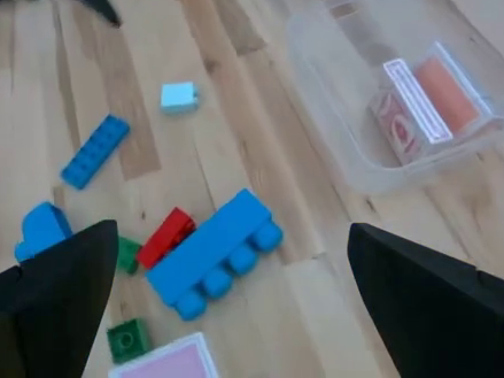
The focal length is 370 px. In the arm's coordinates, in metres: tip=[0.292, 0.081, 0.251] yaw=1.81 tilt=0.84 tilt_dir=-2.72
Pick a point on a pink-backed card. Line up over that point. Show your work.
Pink-backed card: pixel (178, 360)
Spot straight below the gripper: (268, 320)
Offset right in the picture ≈ -0.079 m
Offset up in the picture ≈ -0.034 m
Picture right, in the arm's axes = (cos(yaw), sin(yaw)) = (cos(1.81), sin(1.81)) = (-0.237, 0.972)
Picture up, in the arm's axes = (-sin(yaw), cos(yaw)) = (-0.972, -0.237)
Move = offset right × picture right + offset up × picture up = -0.079 × (-0.237, 0.972) + (-0.034) × (-0.972, -0.237) = (0.052, -0.069) m
Target = tip + move = (0.292, 0.081) + (0.052, -0.069) = (0.344, 0.012) m
Distance to move = √(0.052² + (-0.069)²) = 0.086 m
Already lined up (within 0.02 m)? 0.086 ≥ 0.02, so no
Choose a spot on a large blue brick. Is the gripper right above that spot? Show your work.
Large blue brick: pixel (45, 226)
Spot straight below the gripper: (268, 320)
Offset right in the picture ≈ -0.222 m
Offset up in the picture ≈ 0.090 m
Picture right, in the arm's axes = (cos(yaw), sin(yaw)) = (cos(1.81), sin(1.81)) = (-0.237, 0.972)
Picture up, in the arm's axes = (-sin(yaw), cos(yaw)) = (-0.972, -0.237)
Move = offset right × picture right + offset up × picture up = -0.222 × (-0.237, 0.972) + 0.090 × (-0.972, -0.237) = (-0.035, -0.237) m
Target = tip + move = (0.292, 0.081) + (-0.035, -0.237) = (0.257, -0.156) m
Distance to move = √((-0.035)² + (-0.237)²) = 0.240 m
Lined up (within 0.02 m)? 0.240 ≥ 0.02, so no
